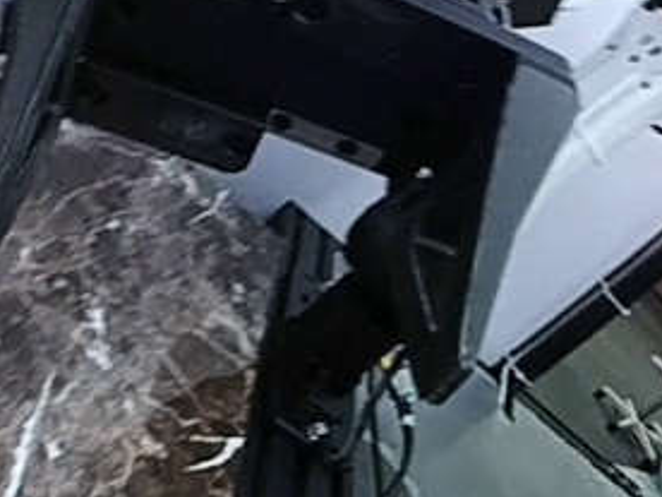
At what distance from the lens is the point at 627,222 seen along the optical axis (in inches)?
30.32

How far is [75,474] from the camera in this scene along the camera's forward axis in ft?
1.18

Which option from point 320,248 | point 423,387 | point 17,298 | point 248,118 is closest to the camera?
point 423,387

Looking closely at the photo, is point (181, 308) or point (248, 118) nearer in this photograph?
point (248, 118)

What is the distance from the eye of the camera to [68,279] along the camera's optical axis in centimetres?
45.6

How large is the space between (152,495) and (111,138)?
307 millimetres

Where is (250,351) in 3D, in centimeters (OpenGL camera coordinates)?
(-5.4, -6.8, -54.7)

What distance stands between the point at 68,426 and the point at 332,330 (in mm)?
221

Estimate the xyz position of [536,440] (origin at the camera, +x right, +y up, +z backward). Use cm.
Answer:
(20.8, -19.5, -80.2)

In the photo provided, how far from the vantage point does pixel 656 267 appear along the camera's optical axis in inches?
30.35

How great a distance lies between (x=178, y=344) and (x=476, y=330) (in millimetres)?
360

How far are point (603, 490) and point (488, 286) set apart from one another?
2.596 ft

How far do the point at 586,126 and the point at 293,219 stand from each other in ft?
1.09

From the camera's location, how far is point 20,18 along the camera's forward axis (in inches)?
5.66

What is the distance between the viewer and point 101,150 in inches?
22.97

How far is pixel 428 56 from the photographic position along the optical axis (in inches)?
7.55

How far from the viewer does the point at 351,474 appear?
52.8 cm

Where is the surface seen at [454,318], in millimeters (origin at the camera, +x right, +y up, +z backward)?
(24, -14, -161)

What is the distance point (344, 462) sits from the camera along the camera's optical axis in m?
0.52

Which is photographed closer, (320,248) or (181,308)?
(181,308)

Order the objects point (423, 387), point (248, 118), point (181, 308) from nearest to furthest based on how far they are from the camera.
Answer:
point (423, 387) < point (248, 118) < point (181, 308)

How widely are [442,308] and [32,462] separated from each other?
0.25 metres
